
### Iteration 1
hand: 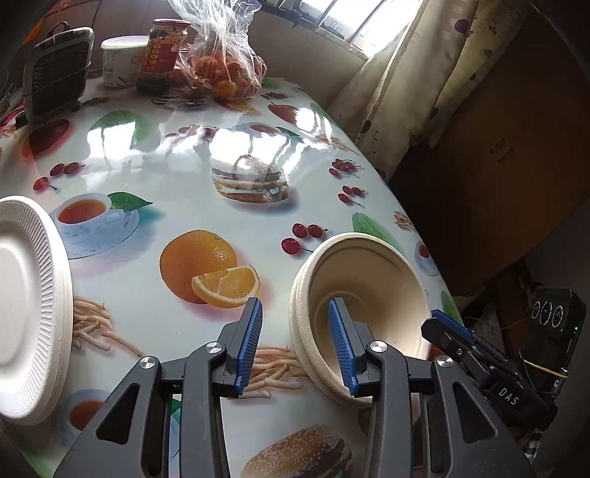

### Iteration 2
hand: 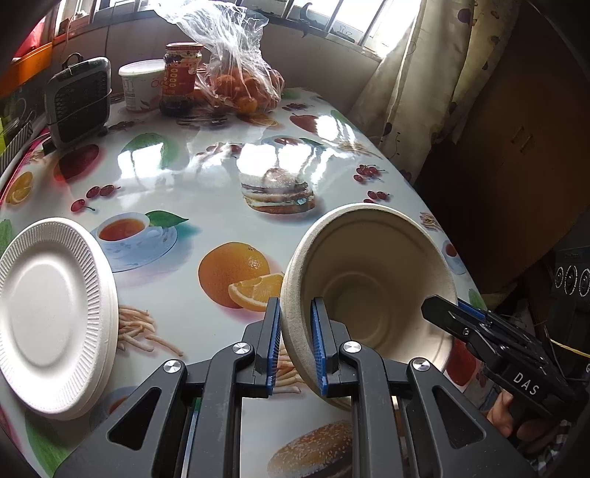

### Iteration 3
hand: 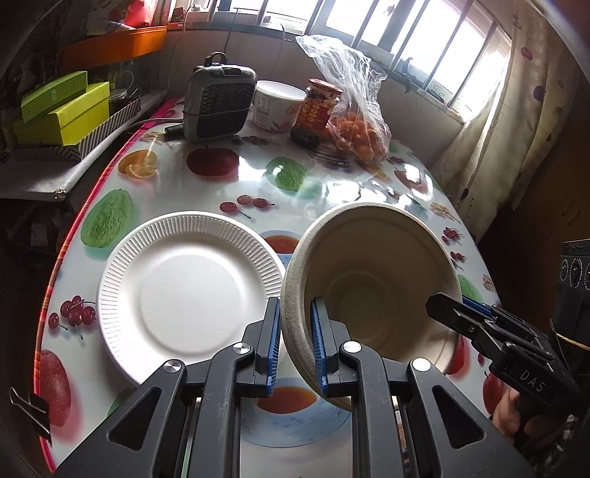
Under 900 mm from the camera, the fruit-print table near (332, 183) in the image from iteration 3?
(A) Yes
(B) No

A

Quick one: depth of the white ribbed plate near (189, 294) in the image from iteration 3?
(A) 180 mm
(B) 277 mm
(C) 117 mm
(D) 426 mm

A

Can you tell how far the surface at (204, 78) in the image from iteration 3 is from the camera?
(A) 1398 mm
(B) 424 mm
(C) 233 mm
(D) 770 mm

C

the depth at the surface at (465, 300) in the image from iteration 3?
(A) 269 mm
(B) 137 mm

B

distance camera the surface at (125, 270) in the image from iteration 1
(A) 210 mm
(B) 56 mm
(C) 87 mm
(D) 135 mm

D

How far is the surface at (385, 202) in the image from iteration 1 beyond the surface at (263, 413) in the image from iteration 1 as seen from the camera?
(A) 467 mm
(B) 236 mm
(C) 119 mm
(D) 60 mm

B

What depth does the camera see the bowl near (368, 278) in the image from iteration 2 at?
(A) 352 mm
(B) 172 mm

B

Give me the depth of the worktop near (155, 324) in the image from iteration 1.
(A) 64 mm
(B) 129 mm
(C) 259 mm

B

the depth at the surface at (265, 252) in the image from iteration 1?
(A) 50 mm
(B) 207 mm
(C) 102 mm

B

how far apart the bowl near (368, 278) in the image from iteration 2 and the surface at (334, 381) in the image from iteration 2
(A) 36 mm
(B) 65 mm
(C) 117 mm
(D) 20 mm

C

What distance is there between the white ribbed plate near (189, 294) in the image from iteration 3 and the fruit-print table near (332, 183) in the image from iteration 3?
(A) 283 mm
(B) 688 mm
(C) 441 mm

A

